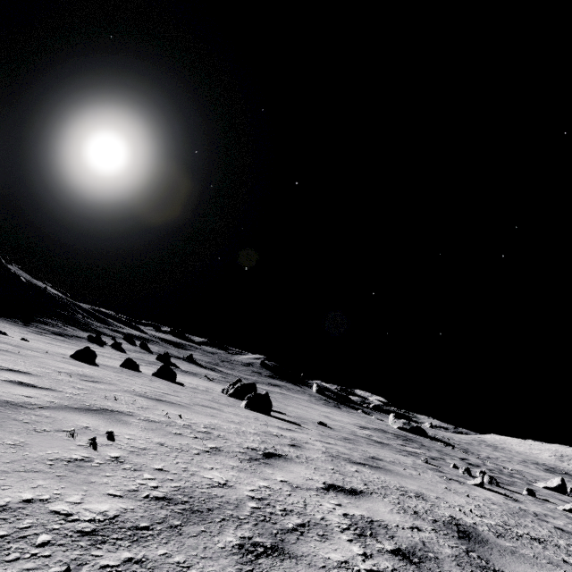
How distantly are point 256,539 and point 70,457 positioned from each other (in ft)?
4.47

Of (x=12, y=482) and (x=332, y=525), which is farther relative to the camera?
(x=332, y=525)

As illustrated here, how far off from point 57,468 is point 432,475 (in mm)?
7241

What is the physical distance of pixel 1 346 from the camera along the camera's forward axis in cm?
716

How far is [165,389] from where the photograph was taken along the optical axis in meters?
8.95

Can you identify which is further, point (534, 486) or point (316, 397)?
point (316, 397)

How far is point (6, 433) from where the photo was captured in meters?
2.02

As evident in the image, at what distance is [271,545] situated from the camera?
1.53 metres

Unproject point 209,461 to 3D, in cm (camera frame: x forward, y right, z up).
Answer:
(270, -72, -166)

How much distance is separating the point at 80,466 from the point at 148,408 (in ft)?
9.50

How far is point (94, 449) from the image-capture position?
7.17ft

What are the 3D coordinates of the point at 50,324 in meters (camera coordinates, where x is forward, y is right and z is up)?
(36.94, -30.42, -5.02)

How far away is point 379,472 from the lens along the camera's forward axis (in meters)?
4.74

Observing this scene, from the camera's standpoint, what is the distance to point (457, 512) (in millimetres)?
3482

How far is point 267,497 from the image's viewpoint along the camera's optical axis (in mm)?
2211

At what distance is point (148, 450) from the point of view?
253cm

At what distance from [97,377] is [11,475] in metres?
5.84

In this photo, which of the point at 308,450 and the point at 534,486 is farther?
the point at 534,486

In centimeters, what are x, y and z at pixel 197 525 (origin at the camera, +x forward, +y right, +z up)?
(152, -47, -127)

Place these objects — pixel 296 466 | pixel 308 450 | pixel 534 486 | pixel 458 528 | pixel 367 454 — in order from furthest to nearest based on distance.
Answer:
pixel 534 486, pixel 367 454, pixel 308 450, pixel 296 466, pixel 458 528

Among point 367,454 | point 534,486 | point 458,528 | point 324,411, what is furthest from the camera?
point 324,411

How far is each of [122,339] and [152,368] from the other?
2908cm

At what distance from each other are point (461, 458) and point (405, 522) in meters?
31.2
